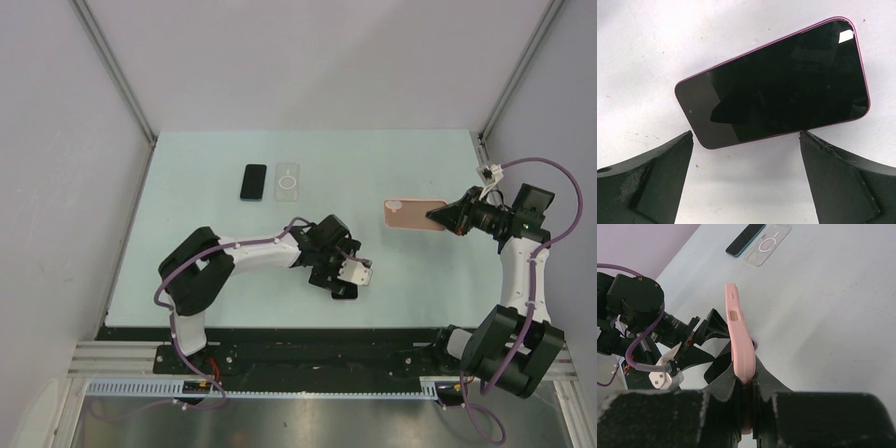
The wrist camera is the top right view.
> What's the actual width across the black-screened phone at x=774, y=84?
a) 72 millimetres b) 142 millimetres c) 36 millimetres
a)
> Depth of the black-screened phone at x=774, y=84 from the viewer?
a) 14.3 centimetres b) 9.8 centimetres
a)
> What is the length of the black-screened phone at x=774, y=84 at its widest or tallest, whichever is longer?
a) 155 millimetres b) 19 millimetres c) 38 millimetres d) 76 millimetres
a)
